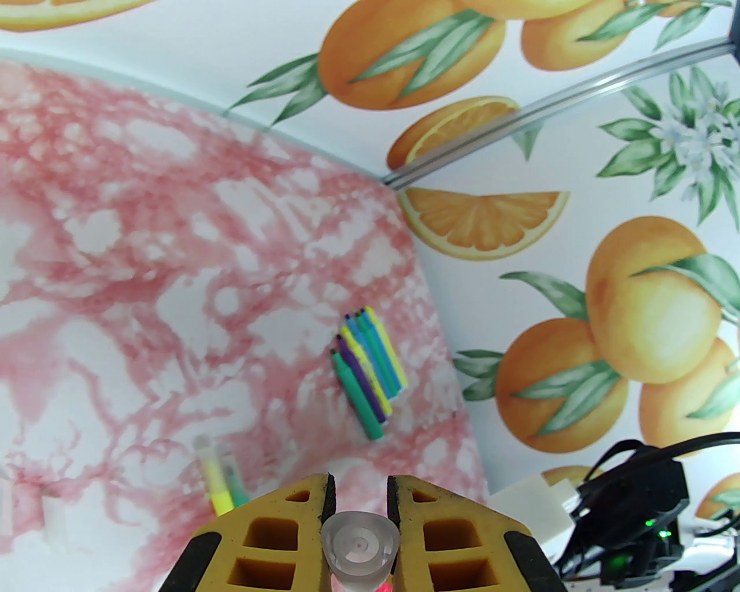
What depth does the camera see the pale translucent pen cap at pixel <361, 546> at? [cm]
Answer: around 6.2 centimeters
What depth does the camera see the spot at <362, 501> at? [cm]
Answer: around 38.3 centimeters
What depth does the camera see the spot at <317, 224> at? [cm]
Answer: around 49.9 centimeters
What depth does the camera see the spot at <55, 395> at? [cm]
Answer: around 18.1 centimeters
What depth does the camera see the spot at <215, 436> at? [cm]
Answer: around 27.5 centimeters
